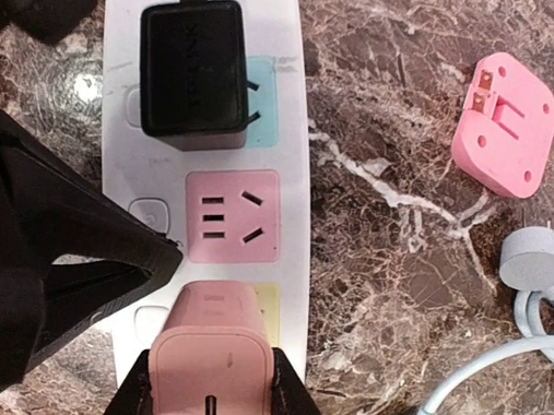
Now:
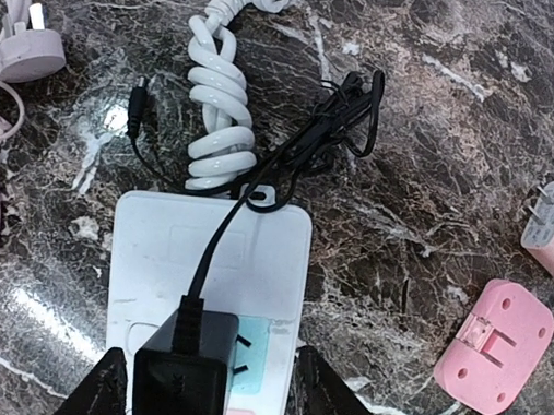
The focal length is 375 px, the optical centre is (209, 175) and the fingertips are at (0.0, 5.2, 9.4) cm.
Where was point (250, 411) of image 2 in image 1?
[272, 170]
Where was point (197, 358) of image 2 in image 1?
[209, 2]
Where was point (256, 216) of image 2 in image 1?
out of view
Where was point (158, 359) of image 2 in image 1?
[169, 15]
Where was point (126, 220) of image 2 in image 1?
out of view
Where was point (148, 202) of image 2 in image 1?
out of view
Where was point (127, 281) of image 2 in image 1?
[121, 46]
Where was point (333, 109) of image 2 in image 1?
out of view
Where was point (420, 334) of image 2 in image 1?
[427, 110]
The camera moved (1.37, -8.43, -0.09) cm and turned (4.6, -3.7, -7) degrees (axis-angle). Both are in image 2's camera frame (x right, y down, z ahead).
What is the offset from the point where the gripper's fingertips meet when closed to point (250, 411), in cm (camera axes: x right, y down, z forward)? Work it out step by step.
Match in image 1: (272, 170)
Lens distortion: too large to triangulate
Depth ≈ 13.2 cm
Right of the camera ≈ 1.7 cm
Down from the camera ≈ 9.6 cm
Offset = (right, down, depth) − fingertips = (1.7, 9.6, 13.2) − (0.0, 5.2, 9.4) = (1.7, 4.4, 3.8) cm
Between the fingers? no
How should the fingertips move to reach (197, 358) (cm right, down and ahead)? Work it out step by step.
Match in image 1: (209, 2)
Lens distortion: too large to triangulate
Depth ≈ 9.1 cm
Right of the camera ≈ -0.3 cm
Down from the camera ≈ 4.8 cm
Offset = (right, down, depth) − fingertips = (-0.3, 4.8, 9.1) − (0.0, 5.2, 9.4) = (-0.3, -0.4, -0.3) cm
Between the fingers? yes
